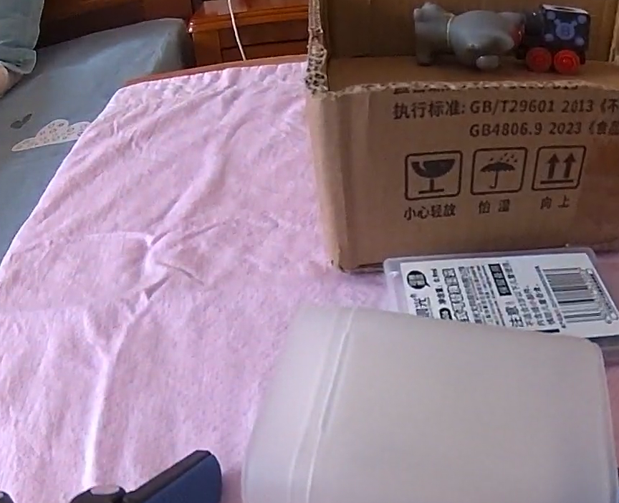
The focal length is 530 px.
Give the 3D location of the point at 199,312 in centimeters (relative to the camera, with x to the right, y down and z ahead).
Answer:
(-4.4, 2.3, 20.7)

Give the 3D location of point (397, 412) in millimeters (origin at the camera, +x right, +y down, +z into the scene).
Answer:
(18, 34, 110)

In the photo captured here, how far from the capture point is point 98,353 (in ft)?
0.64

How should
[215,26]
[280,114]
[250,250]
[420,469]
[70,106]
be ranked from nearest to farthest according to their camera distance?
[420,469] → [250,250] → [280,114] → [70,106] → [215,26]

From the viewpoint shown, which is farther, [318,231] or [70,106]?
[70,106]

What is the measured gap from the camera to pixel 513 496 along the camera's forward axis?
0.312 ft

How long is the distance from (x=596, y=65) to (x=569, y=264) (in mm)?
278

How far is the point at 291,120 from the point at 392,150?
6.62 inches

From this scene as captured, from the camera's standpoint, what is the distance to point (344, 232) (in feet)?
0.65

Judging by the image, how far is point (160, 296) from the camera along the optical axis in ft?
0.71

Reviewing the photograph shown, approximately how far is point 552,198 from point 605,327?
0.180 feet

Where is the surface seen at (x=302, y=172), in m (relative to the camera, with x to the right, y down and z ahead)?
(-0.004, -0.042, 0.282)

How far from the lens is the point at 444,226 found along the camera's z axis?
0.650ft

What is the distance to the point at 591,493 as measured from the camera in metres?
0.09

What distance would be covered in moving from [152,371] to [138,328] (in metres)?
0.02

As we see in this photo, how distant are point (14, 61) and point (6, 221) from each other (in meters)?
0.49

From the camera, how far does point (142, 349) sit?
19.5 centimetres

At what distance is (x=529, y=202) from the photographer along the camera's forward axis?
0.629 ft

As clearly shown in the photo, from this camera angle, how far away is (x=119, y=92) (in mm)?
425

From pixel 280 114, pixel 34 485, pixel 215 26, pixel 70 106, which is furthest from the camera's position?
pixel 215 26

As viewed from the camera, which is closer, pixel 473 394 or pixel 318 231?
pixel 473 394

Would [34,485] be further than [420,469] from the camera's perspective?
Yes

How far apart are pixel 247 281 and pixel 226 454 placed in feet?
0.26
